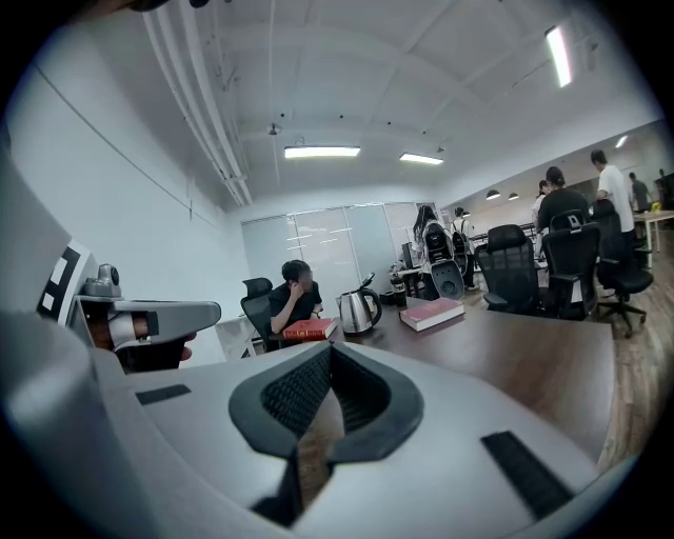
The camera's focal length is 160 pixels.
The spot at pixel (391, 381) closer than 12 centimetres to the lens? (Y/N)
=> Y
Guess how far the spot at pixel (236, 202) is from the lens. Round it. Write numbers in words.
=> two hundred eighty-five centimetres
I'd like the distance from the camera to the spot at pixel (385, 272). Round it. Write numbers in words.
=> three hundred fifty-eight centimetres
